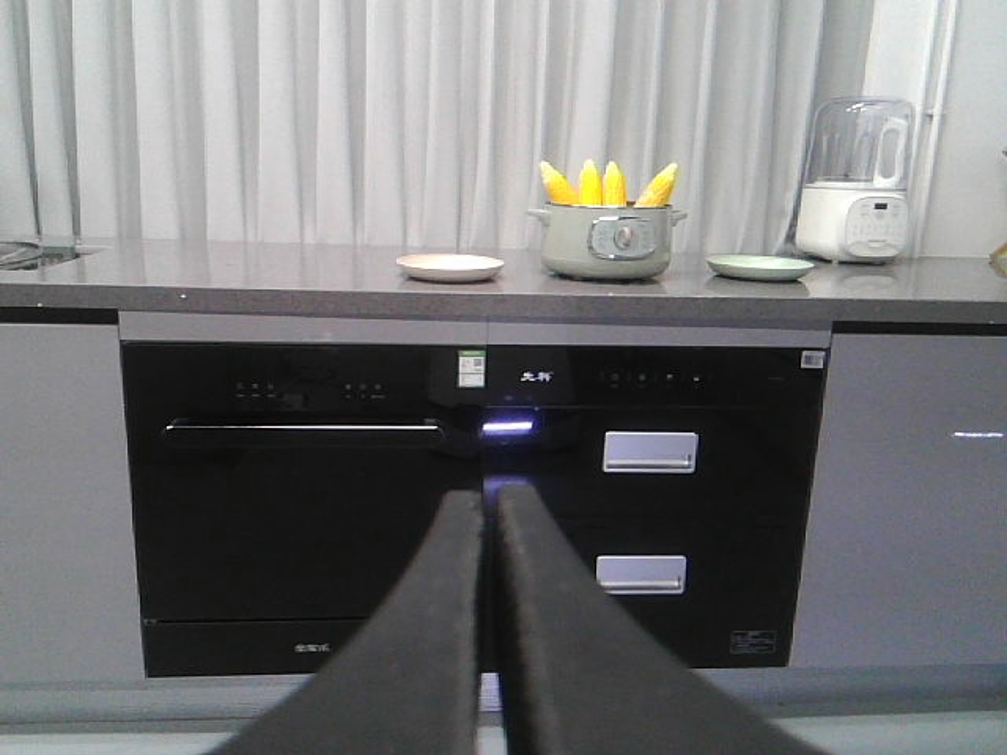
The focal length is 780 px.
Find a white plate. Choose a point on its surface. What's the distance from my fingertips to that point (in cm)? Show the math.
Where the fingertips would meet: pixel (490, 538), depth ≈ 12.0 cm
White plate: pixel (460, 268), depth ≈ 134.1 cm
Ahead = object depth - fingertip depth = 134.1 - 12.0 = 122.1 cm
Right of the fingertips ≈ -4.9 cm
Down from the fingertips ≈ -16.1 cm
Straight-line distance = sqrt(ahead^2 + right^2 + down^2) = sqrt(122.1^2 + (-4.9)^2 + (-16.1)^2) = 123.3 cm
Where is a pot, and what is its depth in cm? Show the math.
Position in the image: (589, 239)
Edge pixels: (544, 240), (671, 243)
Apparent size = sqrt((671 - 544)^2 + (243 - 240)^2) = 127 px
Real size ≈ 22.8 cm
Distance = focal length * real size / apparent size = 780 * 22.8 / 127 = 140.0 cm
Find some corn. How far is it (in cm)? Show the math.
Position in the image: (560, 192)
Edge pixels: (540, 167), (570, 203)
Apparent size = sqrt((570 - 540)^2 + (203 - 167)^2) = 47 px
Real size ≈ 8.7 cm
Distance = focal length * real size / apparent size = 780 * 8.7 / 47 = 144.4 cm
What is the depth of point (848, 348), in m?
1.330
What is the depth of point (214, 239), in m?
1.842
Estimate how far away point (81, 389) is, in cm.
123.7
